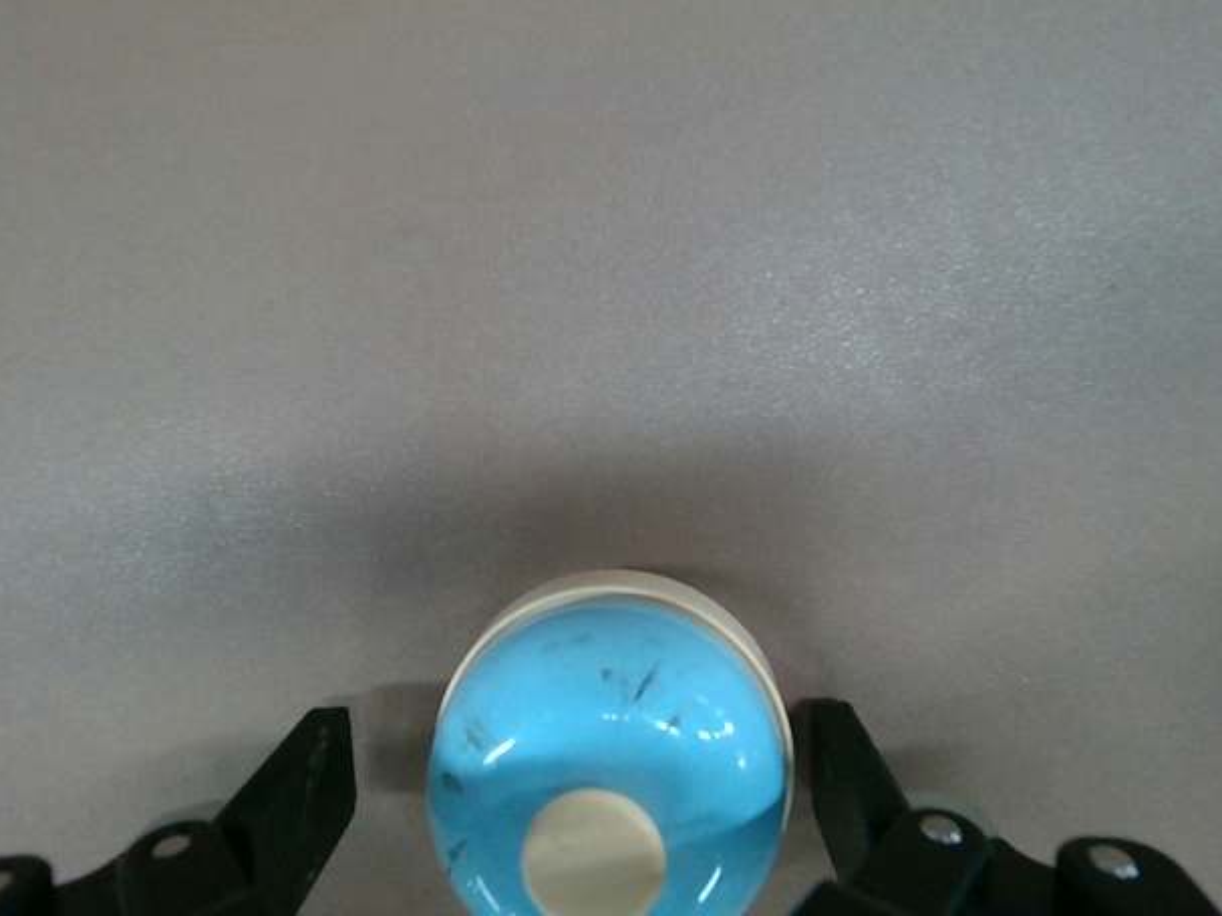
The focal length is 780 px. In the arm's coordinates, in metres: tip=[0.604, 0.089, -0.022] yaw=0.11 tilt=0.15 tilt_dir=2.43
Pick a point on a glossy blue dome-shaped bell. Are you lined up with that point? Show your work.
Glossy blue dome-shaped bell: pixel (611, 753)
Going straight down, the gripper lands at: (581, 719)
Error right in the picture ≈ 0.014 m
Error up in the picture ≈ 0.016 m (measured in the arm's xy plane; from this camera angle, the point appears below the landing spot)
Picture right, in the arm's axes = (cos(yaw), sin(yaw)) = (cos(0.11), sin(0.11)) = (0.994, 0.110)
Picture up, in the arm's axes = (-sin(yaw), cos(yaw)) = (-0.110, 0.994)
Move = error right · picture right + error up · picture up = 0.014 · (0.994, 0.110) + 0.016 · (-0.110, 0.994) = (0.012, 0.017) m
Target = tip + move = (0.604, 0.089) + (0.012, 0.017) = (0.616, 0.106) m
Distance to move = √(0.012² + 0.017²) = 0.021 m
Lined up (within 0.02 m)? 0.021 ≥ 0.02, so no
